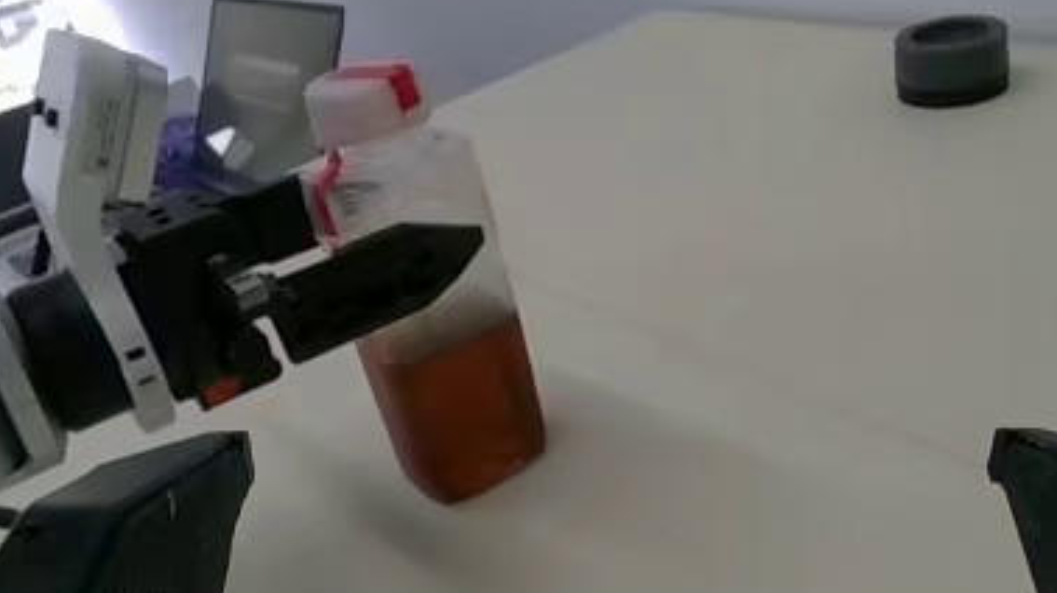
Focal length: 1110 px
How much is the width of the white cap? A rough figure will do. 4 cm.
